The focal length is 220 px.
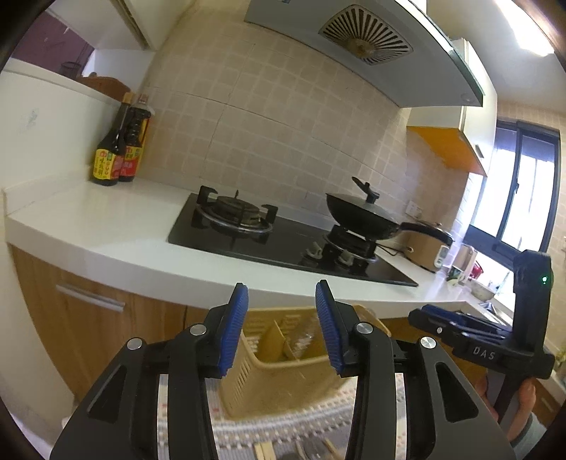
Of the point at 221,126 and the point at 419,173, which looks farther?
the point at 419,173

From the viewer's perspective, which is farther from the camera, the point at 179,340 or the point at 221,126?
the point at 221,126

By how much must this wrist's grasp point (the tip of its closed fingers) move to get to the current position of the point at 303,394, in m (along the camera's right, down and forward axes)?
(0.025, 0.154, 0.075)

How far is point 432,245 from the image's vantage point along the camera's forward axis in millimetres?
963

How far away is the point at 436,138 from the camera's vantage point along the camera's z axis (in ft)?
2.90

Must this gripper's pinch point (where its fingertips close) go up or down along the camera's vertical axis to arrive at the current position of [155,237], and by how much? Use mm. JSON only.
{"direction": "up", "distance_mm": 29}

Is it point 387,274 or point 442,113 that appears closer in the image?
point 387,274

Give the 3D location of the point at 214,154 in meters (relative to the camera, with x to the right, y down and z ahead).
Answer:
(-0.255, -0.301, 0.752)

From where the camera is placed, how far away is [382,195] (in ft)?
3.47

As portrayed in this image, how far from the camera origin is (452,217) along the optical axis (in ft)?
3.62

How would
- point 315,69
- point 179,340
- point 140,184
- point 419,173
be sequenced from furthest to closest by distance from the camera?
1. point 419,173
2. point 315,69
3. point 140,184
4. point 179,340

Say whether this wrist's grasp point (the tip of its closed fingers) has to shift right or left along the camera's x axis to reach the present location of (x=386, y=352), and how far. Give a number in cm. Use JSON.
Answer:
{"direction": "right", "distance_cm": 3.8}

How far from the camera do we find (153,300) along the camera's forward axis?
275mm

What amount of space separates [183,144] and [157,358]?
2.654 feet

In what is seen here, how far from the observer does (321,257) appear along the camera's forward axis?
0.49m

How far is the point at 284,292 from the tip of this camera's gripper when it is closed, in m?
0.20

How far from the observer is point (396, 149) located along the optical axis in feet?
3.22

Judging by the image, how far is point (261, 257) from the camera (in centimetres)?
40.9

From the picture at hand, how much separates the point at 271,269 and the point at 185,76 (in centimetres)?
76.9

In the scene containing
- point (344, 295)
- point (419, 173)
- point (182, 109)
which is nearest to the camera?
point (344, 295)

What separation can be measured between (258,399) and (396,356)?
0.593ft

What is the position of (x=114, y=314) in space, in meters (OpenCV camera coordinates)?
(-0.277, 0.131, 0.262)

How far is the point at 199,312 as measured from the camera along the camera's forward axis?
0.31m

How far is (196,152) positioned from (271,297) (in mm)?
651

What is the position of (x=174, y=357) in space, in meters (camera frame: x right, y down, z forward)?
(-0.038, 0.043, 0.061)

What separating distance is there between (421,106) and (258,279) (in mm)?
1105

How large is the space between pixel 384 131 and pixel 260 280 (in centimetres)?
99.8
